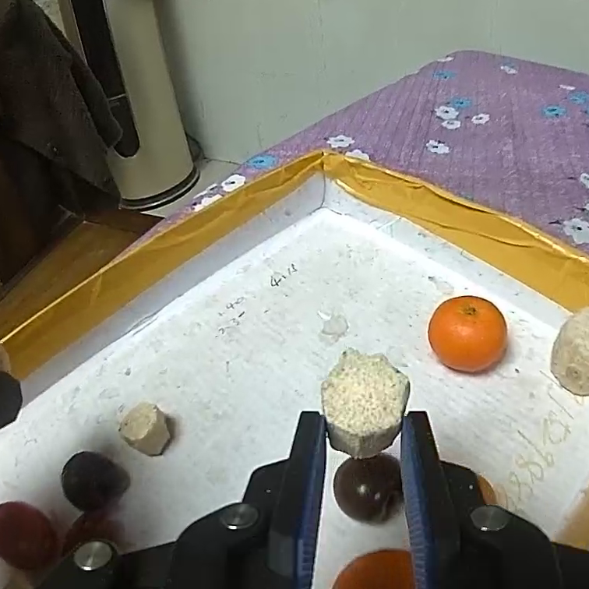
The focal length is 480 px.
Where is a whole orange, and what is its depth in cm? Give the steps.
Location: (467, 333)
Edge pixels: (427, 334), (508, 334)
Size in pixels = 508 - 427 = 81 px
True size ≈ 3.5 cm
Depth = focal length · true size / size in pixels = 480 · 3.5 / 81 = 20.7 cm
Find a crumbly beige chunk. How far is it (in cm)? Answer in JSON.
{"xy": [365, 400], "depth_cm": 12.0}
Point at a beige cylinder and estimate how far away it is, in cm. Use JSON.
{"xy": [585, 349], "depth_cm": 18.1}
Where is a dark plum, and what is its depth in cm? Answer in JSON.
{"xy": [365, 492], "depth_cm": 15.5}
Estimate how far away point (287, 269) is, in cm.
26.1
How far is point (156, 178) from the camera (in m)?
1.716
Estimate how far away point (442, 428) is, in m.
0.190
